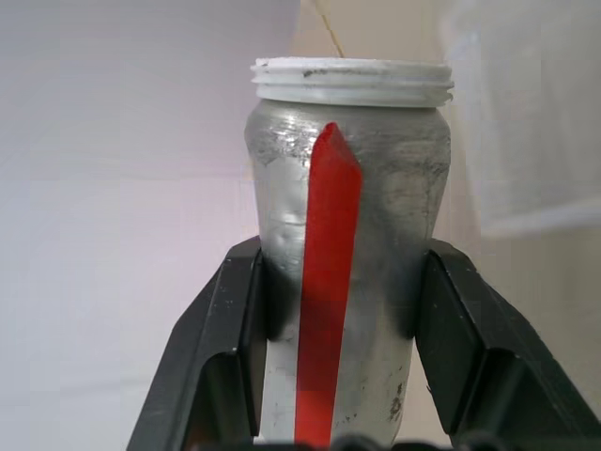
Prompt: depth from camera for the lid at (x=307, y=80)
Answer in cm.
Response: Around 7 centimetres.

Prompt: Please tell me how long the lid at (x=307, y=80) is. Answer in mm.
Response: Around 38 millimetres.

